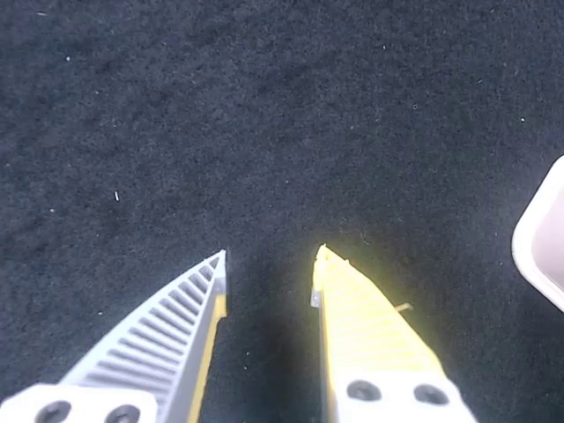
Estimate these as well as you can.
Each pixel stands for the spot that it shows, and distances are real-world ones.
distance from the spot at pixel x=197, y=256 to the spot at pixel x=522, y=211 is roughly 14.8 centimetres
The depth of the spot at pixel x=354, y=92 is 17.3 centimetres.
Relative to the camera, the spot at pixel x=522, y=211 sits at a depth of 18.5 centimetres.
